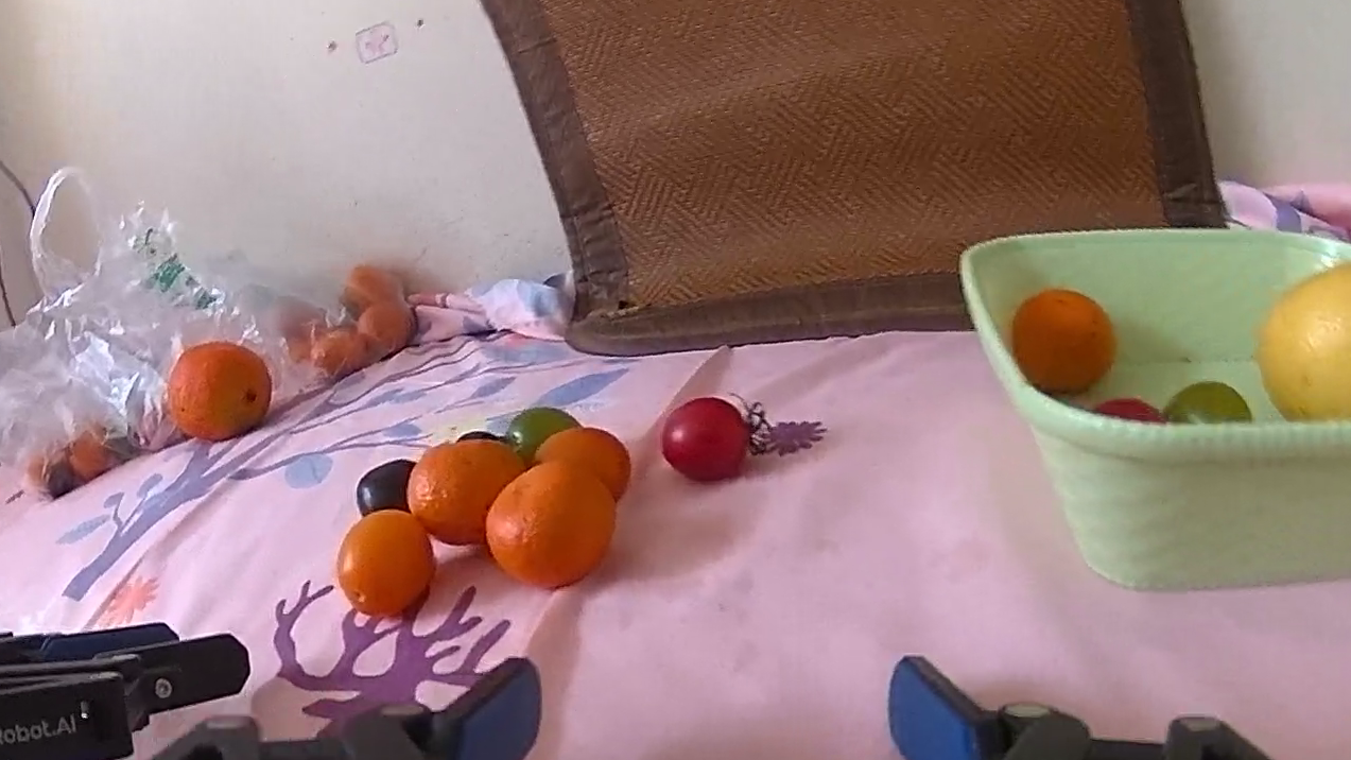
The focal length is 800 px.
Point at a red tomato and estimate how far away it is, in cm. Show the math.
Location: (708, 438)
Edges: (661, 439), (749, 439)
Size in pixels = 749 - 661 = 88 px
True size ≈ 2.9 cm
Distance from the camera = focal length × true size / size in pixels = 800 × 2.9 / 88 = 26.4 cm
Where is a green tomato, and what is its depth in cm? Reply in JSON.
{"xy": [1204, 404], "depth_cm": 19.2}
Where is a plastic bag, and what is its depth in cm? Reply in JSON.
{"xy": [59, 399], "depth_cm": 42.6}
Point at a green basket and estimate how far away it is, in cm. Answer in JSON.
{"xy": [1268, 500], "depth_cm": 14.2}
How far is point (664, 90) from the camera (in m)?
0.41
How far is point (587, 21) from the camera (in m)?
0.40
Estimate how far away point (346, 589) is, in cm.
22.1
